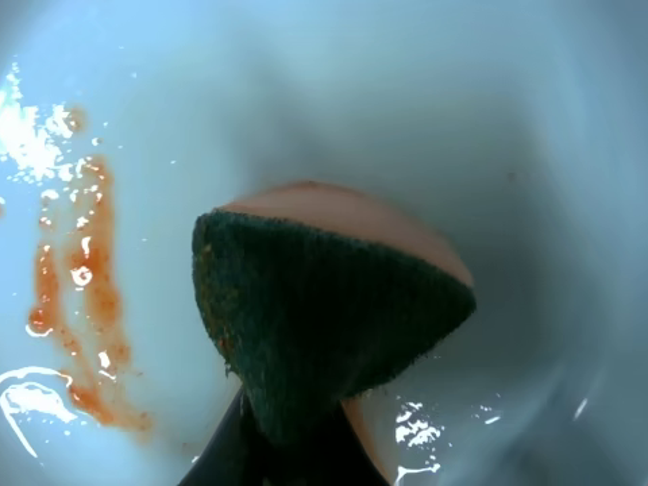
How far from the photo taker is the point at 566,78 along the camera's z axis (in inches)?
3.82

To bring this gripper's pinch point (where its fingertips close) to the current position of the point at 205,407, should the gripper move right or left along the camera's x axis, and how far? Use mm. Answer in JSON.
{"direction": "left", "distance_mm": 20}

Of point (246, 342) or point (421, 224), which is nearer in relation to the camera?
point (246, 342)

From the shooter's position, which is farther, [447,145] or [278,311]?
[447,145]

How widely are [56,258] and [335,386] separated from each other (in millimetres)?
68

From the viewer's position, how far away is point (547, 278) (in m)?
0.111

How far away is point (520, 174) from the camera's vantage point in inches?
4.07

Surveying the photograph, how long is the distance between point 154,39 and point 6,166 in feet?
0.134

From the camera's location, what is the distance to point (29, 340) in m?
0.096

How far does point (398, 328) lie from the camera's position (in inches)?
3.21

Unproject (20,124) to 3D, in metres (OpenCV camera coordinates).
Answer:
(-0.062, -0.024, 0.084)

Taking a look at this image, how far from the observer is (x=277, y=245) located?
0.071 metres

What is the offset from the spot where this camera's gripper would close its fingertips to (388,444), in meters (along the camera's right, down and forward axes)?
(0.025, 0.017, 0.017)

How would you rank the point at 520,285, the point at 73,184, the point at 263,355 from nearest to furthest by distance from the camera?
1. the point at 263,355
2. the point at 73,184
3. the point at 520,285

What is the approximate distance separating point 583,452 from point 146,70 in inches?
5.55

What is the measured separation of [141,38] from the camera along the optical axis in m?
0.083

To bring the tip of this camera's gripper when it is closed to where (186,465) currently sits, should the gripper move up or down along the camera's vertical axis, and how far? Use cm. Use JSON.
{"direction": "down", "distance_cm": 2.1}

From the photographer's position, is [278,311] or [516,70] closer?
[278,311]

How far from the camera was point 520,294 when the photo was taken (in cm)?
11.2

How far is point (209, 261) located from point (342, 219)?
0.032 meters

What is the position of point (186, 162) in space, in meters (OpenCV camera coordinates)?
(-0.030, -0.017, 0.093)

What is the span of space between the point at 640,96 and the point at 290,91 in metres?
0.073

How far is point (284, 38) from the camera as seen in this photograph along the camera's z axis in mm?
88

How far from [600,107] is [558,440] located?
3.27 inches

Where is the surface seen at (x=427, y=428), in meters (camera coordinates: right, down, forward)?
(0.026, 0.047, 0.113)

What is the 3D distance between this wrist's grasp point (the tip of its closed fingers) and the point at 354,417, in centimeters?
2.2

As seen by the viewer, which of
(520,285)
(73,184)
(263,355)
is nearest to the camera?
(263,355)
